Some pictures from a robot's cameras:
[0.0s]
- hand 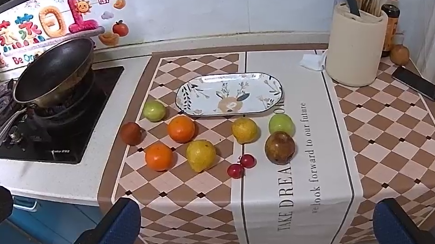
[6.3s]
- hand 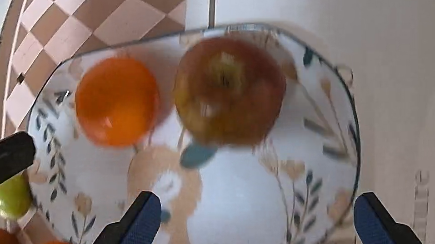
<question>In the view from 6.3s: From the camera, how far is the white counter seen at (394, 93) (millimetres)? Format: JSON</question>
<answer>{"result_mm": 181}</answer>
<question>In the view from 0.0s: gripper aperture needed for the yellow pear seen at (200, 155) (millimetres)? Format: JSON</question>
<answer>{"result_mm": 66}</answer>
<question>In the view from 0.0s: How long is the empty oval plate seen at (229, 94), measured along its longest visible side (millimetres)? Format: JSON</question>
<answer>{"result_mm": 287}</answer>
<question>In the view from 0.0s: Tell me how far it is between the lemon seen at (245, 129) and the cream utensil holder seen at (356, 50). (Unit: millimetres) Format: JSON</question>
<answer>{"result_mm": 355}</answer>
